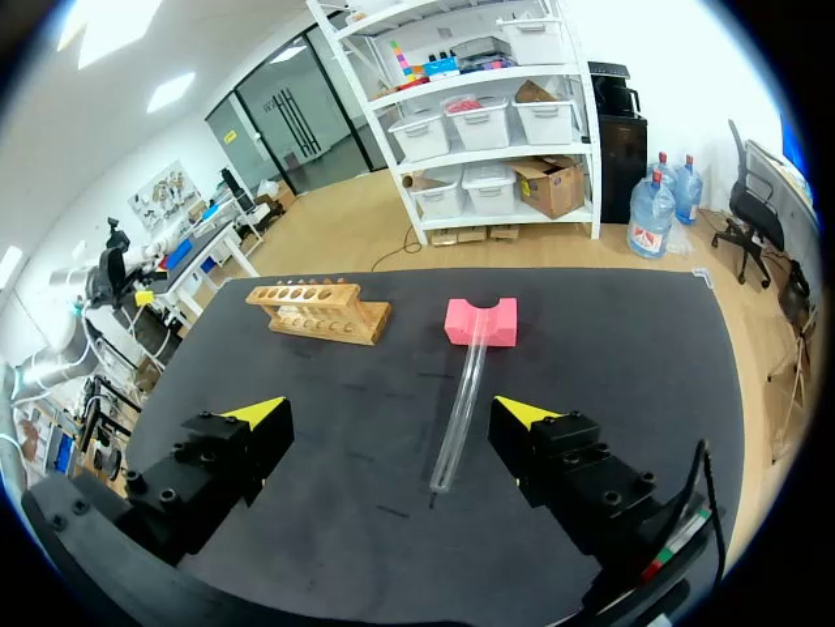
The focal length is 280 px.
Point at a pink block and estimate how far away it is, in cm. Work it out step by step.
Location: (459, 325)
Edge pixels: (445, 322), (516, 322)
Size in the image = 516 - 445 = 71 px
Actual size ~ 8.0 cm
Depth = focal length * actual size / size in the image = 280 * 8.0 / 71 = 31.5 cm
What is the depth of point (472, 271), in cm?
40.8
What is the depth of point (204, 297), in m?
2.821
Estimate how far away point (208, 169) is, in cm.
355.0
